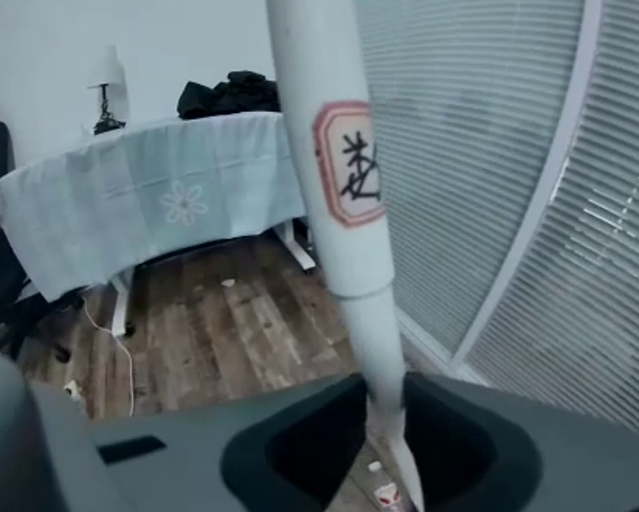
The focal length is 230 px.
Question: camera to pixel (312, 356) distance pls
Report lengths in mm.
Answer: Around 861 millimetres.

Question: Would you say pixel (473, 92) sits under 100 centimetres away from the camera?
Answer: yes

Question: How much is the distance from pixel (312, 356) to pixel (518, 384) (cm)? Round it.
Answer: I'd say 71 centimetres.

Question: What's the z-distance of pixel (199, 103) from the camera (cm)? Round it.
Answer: Around 74 centimetres.

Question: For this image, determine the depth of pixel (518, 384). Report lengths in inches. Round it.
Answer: Its depth is about 19 inches.

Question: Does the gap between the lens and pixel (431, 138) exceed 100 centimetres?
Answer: no

